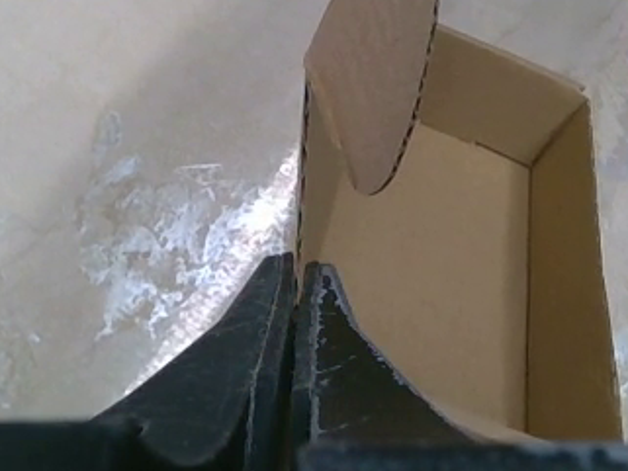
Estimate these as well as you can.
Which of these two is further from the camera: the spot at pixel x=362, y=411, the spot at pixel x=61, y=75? The spot at pixel x=61, y=75, by depth.
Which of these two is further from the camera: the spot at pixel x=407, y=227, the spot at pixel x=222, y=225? The spot at pixel x=222, y=225, by depth.
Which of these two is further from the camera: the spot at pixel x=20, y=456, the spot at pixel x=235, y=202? The spot at pixel x=235, y=202, by depth.
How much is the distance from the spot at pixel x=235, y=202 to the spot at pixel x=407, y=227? Around 4.1 in.
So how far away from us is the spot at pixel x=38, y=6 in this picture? That's 16.2 in.
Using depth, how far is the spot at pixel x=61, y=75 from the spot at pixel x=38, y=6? Roughly 1.8 in in a straight line.
